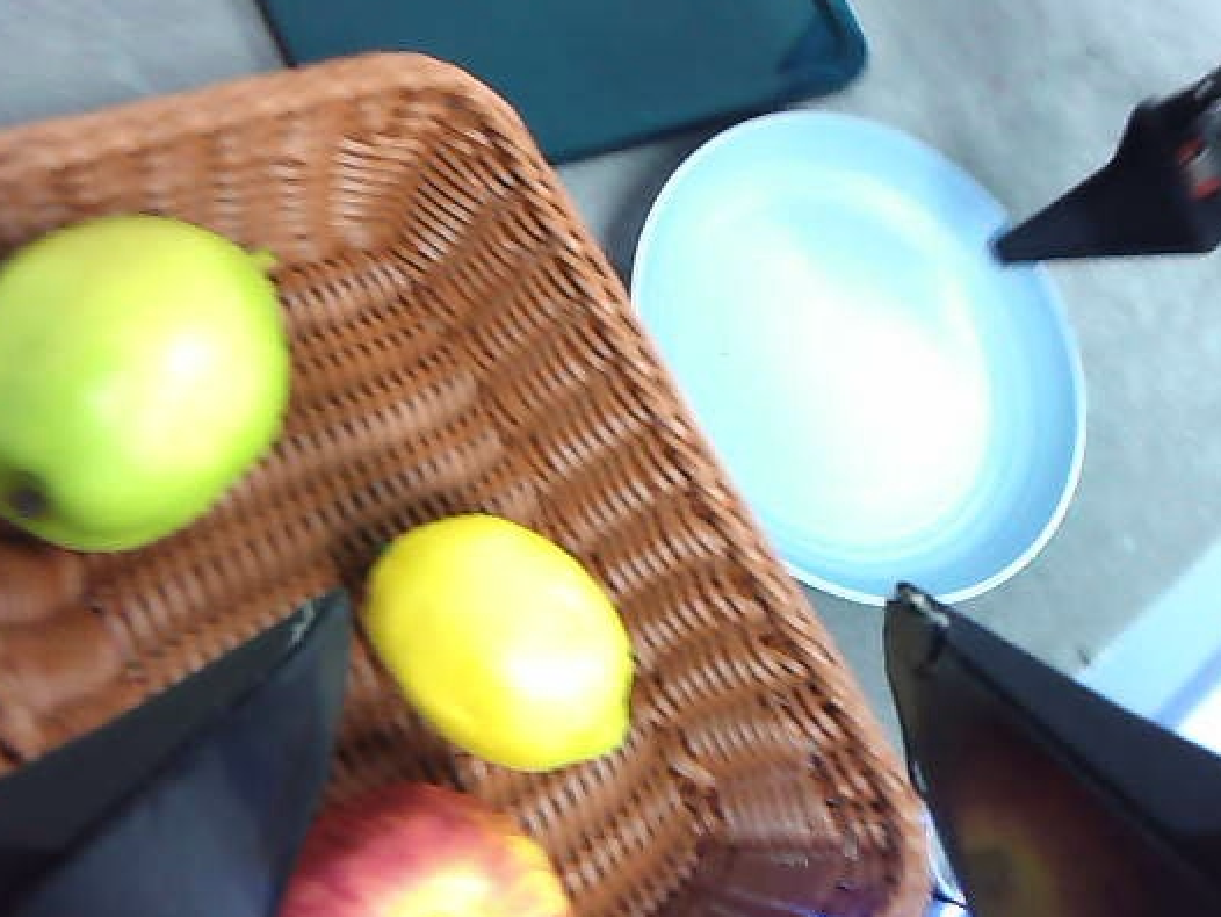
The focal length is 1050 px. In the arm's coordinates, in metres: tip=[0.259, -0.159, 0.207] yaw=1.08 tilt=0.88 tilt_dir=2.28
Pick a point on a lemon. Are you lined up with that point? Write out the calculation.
Lemon: at (488, 623)
Spot straight below the gripper: (342, 787)
Error right in the image ≈ 0.022 m
Error up in the image ≈ 0.033 m
Image right, in the arm's axes = (cos(yaw), sin(yaw)) = (cos(1.08), sin(1.08)) = (0.471, 0.882)
Image up, in the arm's axes = (-sin(yaw), cos(yaw)) = (-0.882, 0.471)
Move = error right × image right + error up × image up = 0.022 × (0.471, 0.882) + 0.033 × (-0.882, 0.471) = (-0.019, 0.035) m
New position = tip + move = (0.259, -0.159) + (-0.019, 0.035) = (0.240, -0.124) m
Length of the move = √((-0.019)² + 0.035²) = 0.040 m
Lined up (within 0.02 m)? 0.040 ≥ 0.02, so no
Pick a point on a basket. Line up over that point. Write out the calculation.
Basket: at (477, 367)
Spot straight below the gripper: (342, 787)
Error right in the image ≈ 0.027 m
Error up in the image ≈ 0.130 m
Image right, in the arm's axes = (cos(yaw), sin(yaw)) = (cos(1.08), sin(1.08)) = (0.471, 0.882)
Image up, in the arm's axes = (-sin(yaw), cos(yaw)) = (-0.882, 0.471)
Move = error right × image right + error up × image up = 0.027 × (0.471, 0.882) + 0.130 × (-0.882, 0.471) = (-0.102, 0.085) m
New position = tip + move = (0.259, -0.159) + (-0.102, 0.085) = (0.157, -0.074) m
Length of the move = √((-0.102)² + 0.085²) = 0.133 m
Lined up to begin with (within 0.02 m)? 0.133 ≥ 0.02, so no
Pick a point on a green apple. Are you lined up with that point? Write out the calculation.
Green apple: at (117, 372)
Spot straight below the gripper: (342, 787)
Error right in the image ≈ -0.071 m
Error up in the image ≈ 0.075 m
Image right, in the arm's axes = (cos(yaw), sin(yaw)) = (cos(1.08), sin(1.08)) = (0.471, 0.882)
Image up, in the arm's axes = (-sin(yaw), cos(yaw)) = (-0.882, 0.471)
Move = error right × image right + error up × image up = -0.071 × (0.471, 0.882) + 0.075 × (-0.882, 0.471) = (-0.100, -0.027) m
New position = tip + move = (0.259, -0.159) + (-0.100, -0.027) = (0.159, -0.186) m
Length of the move = √((-0.100)² + (-0.027)²) = 0.104 m
Lined up (within 0.02 m)? 0.104 ≥ 0.02, so no
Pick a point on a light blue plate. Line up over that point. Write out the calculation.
Light blue plate: at (878, 374)
Spot straight below the gripper: (342, 787)
Error right in the image ≈ 0.205 m
Error up in the image ≈ 0.171 m
Image right, in the arm's axes = (cos(yaw), sin(yaw)) = (cos(1.08), sin(1.08)) = (0.471, 0.882)
Image up, in the arm's axes = (-sin(yaw), cos(yaw)) = (-0.882, 0.471)
Move = error right × image right + error up × image up = 0.205 × (0.471, 0.882) + 0.171 × (-0.882, 0.471) = (-0.054, 0.261) m
New position = tip + move = (0.259, -0.159) + (-0.054, 0.261) = (0.205, 0.102) m
Length of the move = √((-0.054)² + 0.261²) = 0.267 m
Lined up to begin with (within 0.02 m)? 0.267 ≥ 0.02, so no
